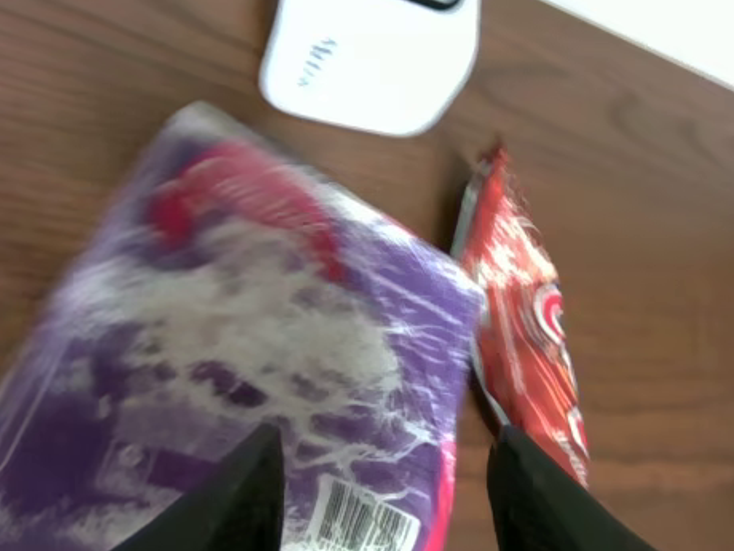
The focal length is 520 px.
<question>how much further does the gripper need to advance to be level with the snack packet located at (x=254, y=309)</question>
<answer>About 5.2 centimeters</answer>
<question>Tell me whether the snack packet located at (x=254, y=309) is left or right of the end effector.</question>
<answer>Left</answer>
